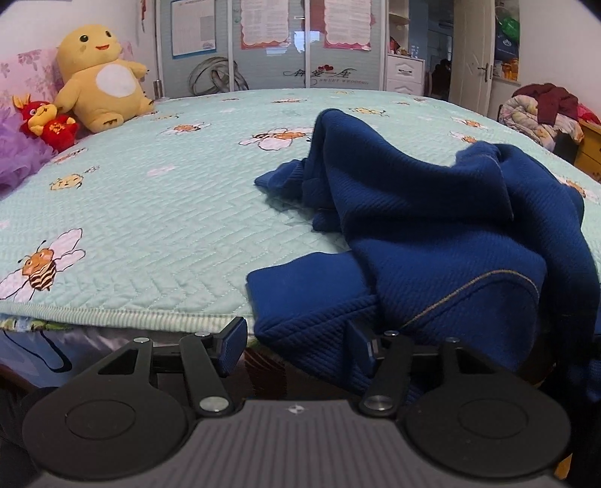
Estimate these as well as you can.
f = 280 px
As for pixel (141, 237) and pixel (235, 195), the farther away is pixel (235, 195).
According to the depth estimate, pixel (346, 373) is 14 cm from the camera.
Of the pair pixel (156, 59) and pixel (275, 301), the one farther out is pixel (156, 59).
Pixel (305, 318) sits 15 cm from the camera.
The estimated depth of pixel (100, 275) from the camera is 20 cm.
